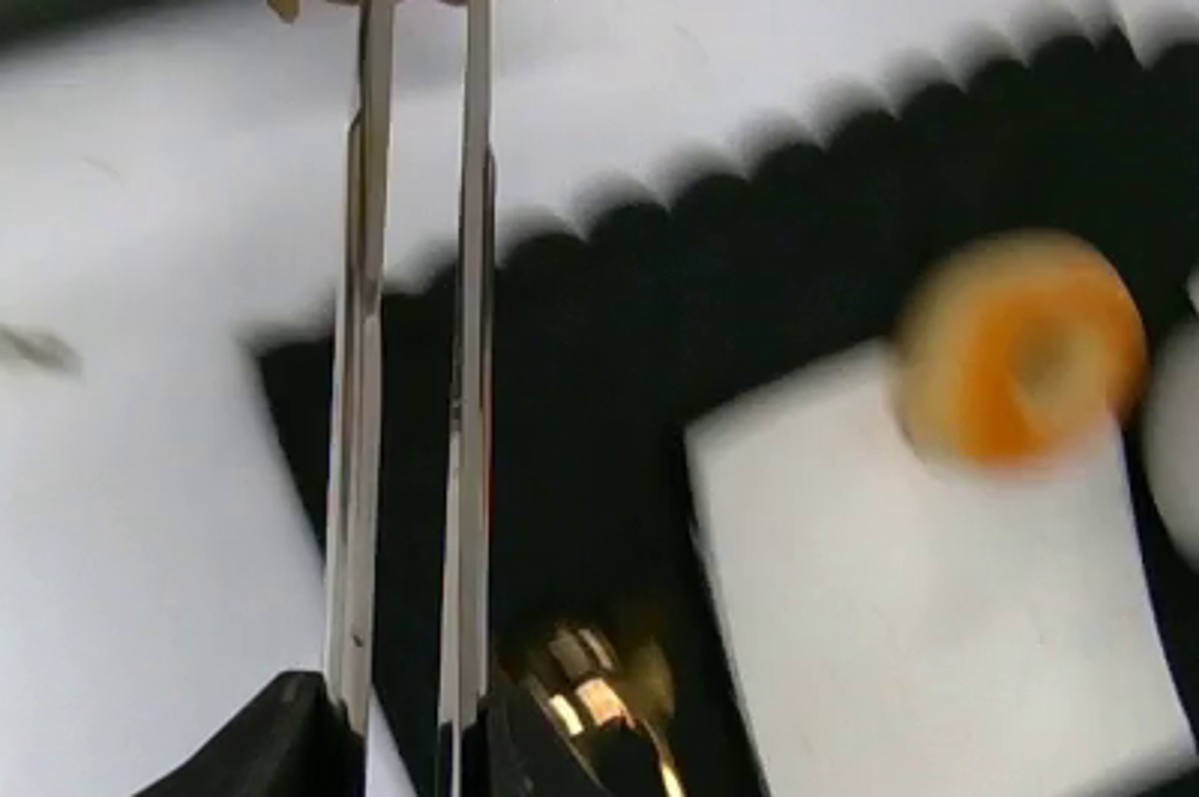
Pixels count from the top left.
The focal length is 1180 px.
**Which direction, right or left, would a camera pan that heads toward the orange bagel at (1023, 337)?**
right

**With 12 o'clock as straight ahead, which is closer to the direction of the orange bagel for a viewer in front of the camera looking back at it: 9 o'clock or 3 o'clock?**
9 o'clock

